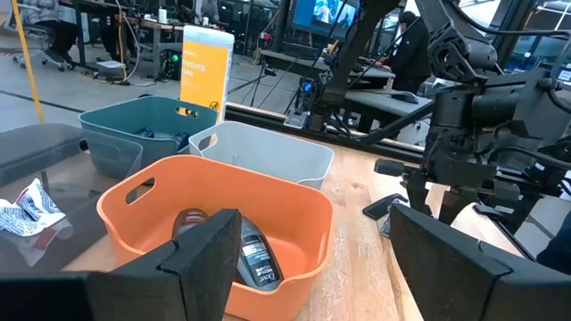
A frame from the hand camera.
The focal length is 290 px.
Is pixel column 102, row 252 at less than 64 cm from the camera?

yes

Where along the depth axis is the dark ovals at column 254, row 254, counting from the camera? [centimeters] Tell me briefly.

Depth: 28.4 cm.

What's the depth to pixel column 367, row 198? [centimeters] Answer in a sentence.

Pixel column 367, row 198 sits about 51.9 cm away.

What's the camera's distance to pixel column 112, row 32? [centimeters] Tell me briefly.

Roughly 367.0 cm from the viewpoint.

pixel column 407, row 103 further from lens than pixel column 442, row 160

yes

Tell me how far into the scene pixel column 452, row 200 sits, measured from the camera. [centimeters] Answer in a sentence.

It's roughly 38.5 cm from the lens.

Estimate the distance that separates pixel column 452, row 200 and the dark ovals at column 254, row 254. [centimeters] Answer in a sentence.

That's roughly 27.6 cm.

